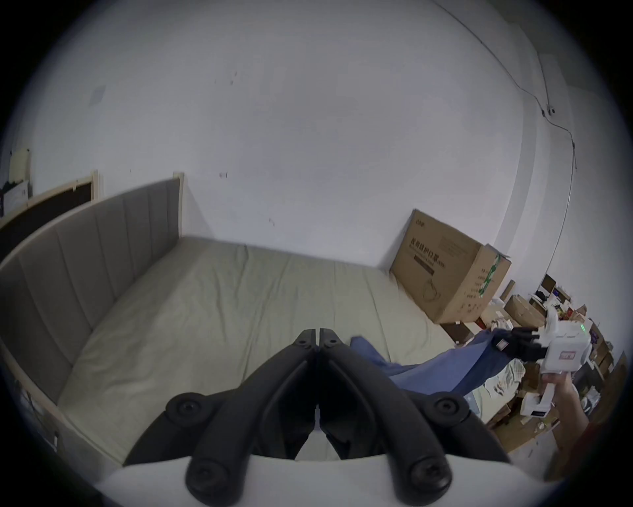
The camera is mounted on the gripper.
Prompt: Could you tell me how far apart the surface at column 210, row 384 and the surface at column 424, row 119 really are (mm)? No need to be exact. Format: JSON
Response: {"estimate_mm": 1670}

Prompt: Report the depth value at the surface at column 210, row 384. [mm] No need to be exact. Format: JSON
Response: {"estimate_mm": 354}

Prompt: depth from camera for the surface at column 424, row 119
[mm] No need to be exact. Format: JSON
Response: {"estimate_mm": 899}

Prompt: What's the 3D distance the surface at column 352, row 287 to the surface at column 305, row 155 (mm)? No need to be exact. Format: JSON
Response: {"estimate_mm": 767}

Prompt: Which is the more distant of the surface at column 352, row 287 and the surface at column 233, row 276? Format: JSON
Response: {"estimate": "surface at column 352, row 287"}

Prompt: Estimate how far the surface at column 233, row 276 lies from the surface at column 340, row 308 in the physical scene. [mm] No need to be exact. Format: JSON
Response: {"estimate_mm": 496}

Prompt: How much farther off is the surface at column 471, row 173 than the surface at column 305, row 155 (mm)? No need to be exact. Format: JSON
Response: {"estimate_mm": 167}

Prompt: i need the depth for the surface at column 340, row 308
[mm] No need to be exact. Format: JSON
Response: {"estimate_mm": 799}

